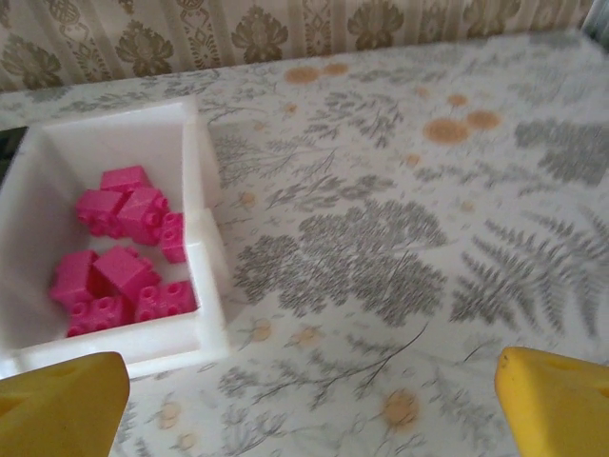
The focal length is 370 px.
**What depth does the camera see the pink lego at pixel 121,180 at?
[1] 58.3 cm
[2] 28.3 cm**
[2]

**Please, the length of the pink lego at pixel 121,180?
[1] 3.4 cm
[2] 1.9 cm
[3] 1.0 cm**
[1]

